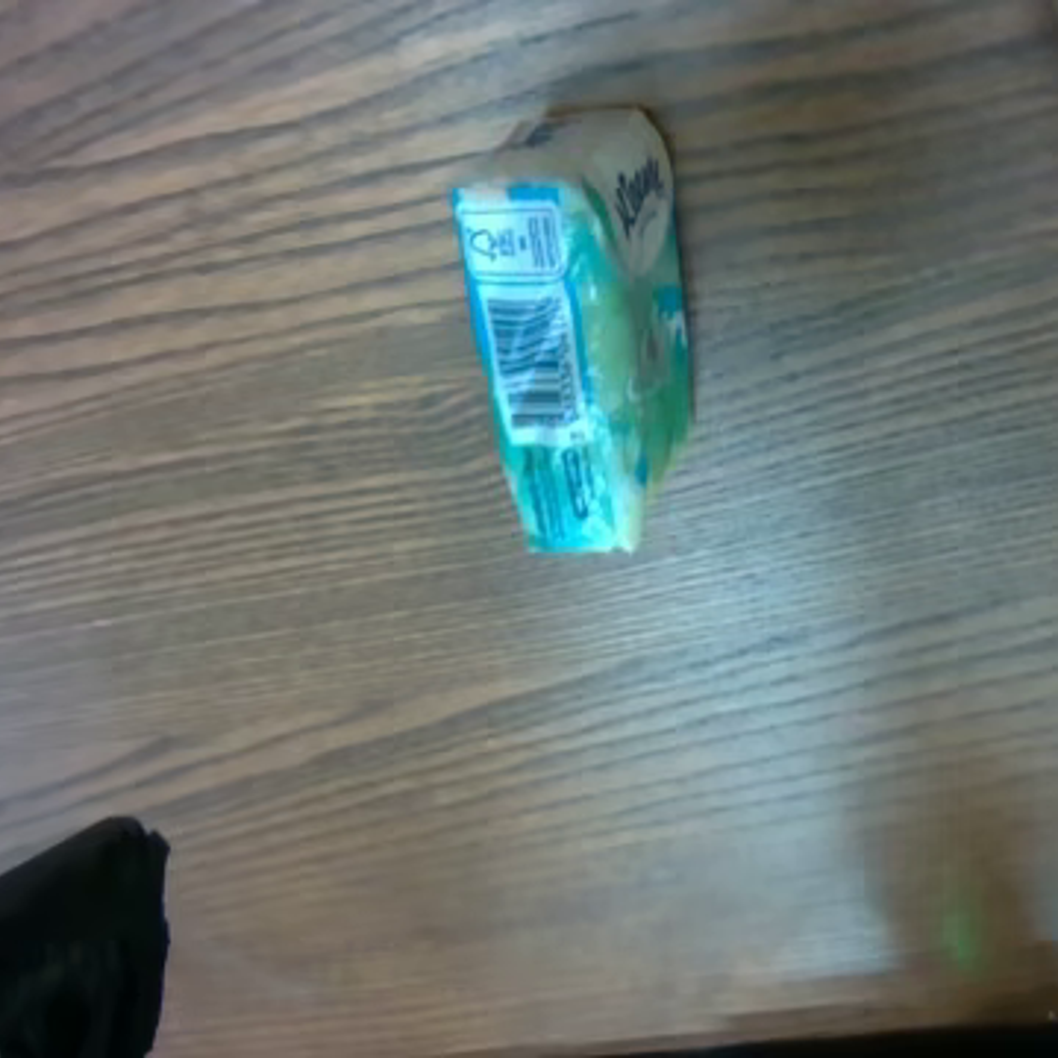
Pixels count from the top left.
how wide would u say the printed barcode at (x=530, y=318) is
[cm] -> around 1.5 cm
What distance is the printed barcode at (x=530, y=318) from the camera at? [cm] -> around 16.0 cm
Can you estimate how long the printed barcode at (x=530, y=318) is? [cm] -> around 2.7 cm
